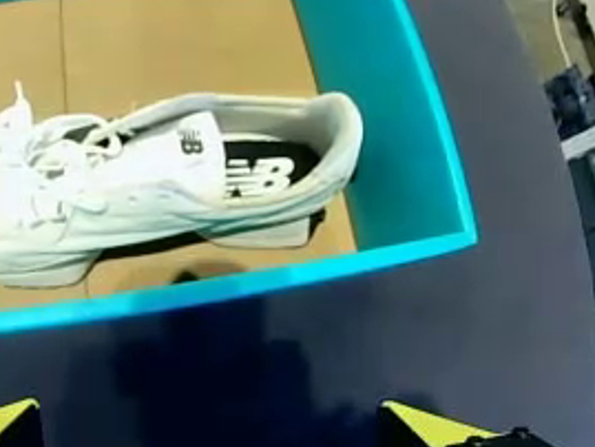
Distance of the white shoe at column 138, row 186 from the lens?
1) 8.8in
2) 5.1in
3) 2.9in
1

In this picture, how far from the camera is the point at column 343, row 222?
1) 3.4in
2) 9.0in
3) 5.5in
4) 14.7in
4

From the camera's point of view, is the point at column 492, row 328 or the point at column 558, row 80 farther away?
1) the point at column 492, row 328
2) the point at column 558, row 80
2

Give the depth of the point at column 277, row 180 relative to the camera.
1) 20.8in
2) 4.4in
3) 12.4in
4) 7.4in
3

Depth of the point at column 525, row 321 from the viewer?
1) 173.5in
2) 36.6in
3) 79.7in
4) 16.8in
4

